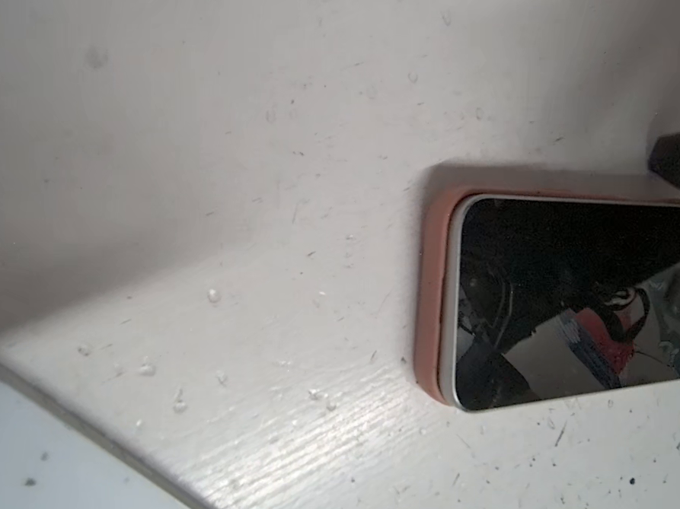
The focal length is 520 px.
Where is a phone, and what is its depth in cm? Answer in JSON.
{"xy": [548, 322], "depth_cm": 19.1}
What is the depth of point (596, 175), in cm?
21.6
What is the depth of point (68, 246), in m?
0.138
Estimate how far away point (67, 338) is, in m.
0.140
